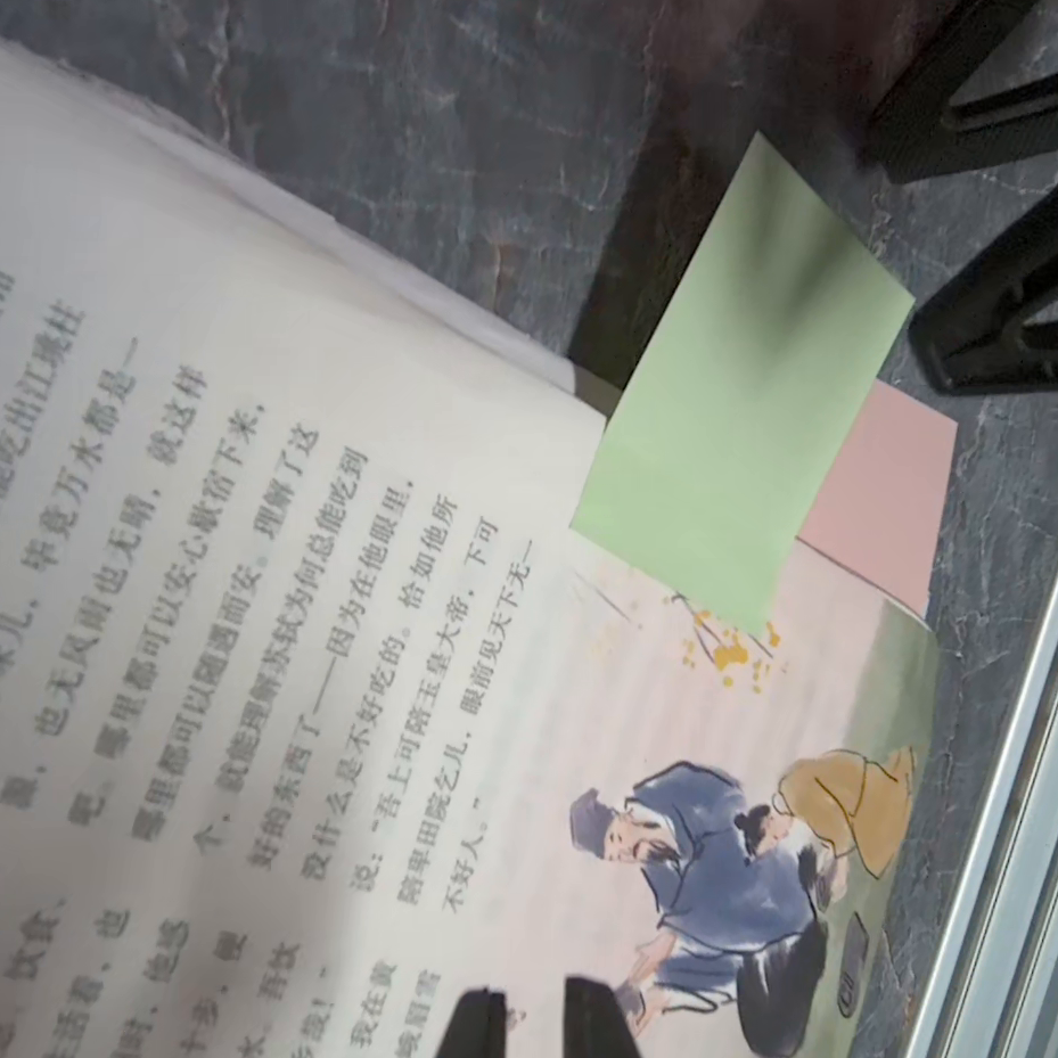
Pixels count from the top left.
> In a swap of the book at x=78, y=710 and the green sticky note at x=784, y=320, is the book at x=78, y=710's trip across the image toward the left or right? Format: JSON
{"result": "right"}
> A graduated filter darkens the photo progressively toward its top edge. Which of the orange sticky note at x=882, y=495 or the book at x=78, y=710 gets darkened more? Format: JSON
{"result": "the orange sticky note"}
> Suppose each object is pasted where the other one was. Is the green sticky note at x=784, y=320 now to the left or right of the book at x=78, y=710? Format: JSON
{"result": "left"}
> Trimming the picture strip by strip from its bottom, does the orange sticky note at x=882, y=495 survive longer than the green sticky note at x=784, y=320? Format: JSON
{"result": "no"}
